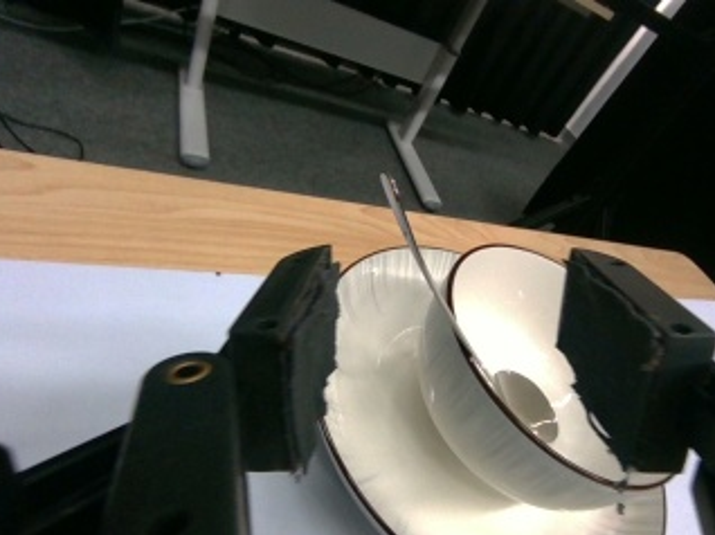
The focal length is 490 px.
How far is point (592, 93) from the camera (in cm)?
270.3
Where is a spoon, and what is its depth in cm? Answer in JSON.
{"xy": [518, 392], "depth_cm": 22.9}
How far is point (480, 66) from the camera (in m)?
2.27
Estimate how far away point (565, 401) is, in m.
0.24
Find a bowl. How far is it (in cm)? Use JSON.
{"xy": [518, 430], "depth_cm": 15.6}
